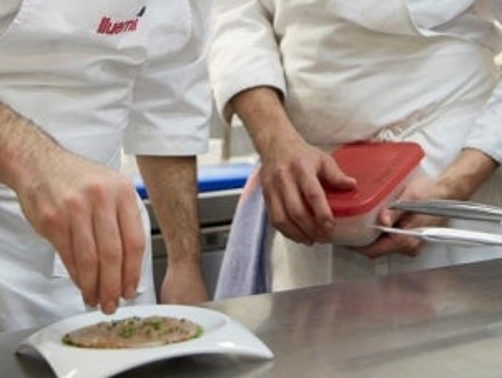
[request] Tell me how long the plated food is, end to end.
[reply] 0.4 ft.
[request] depth from camera for the plated food
[reply] 5.3 ft.
